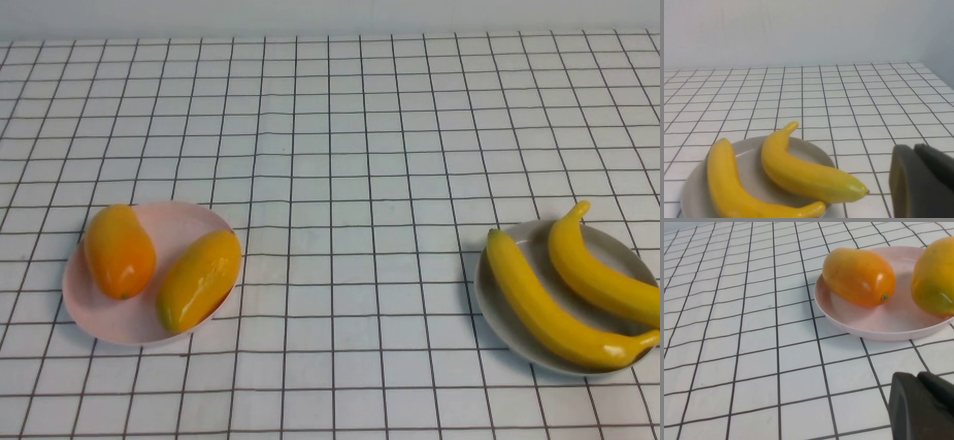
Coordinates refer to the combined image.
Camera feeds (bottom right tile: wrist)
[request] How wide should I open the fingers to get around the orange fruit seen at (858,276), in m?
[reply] 0.063 meters
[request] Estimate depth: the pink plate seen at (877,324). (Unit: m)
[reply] 0.307 meters
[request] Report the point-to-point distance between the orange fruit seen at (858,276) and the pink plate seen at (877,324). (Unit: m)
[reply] 0.057 meters
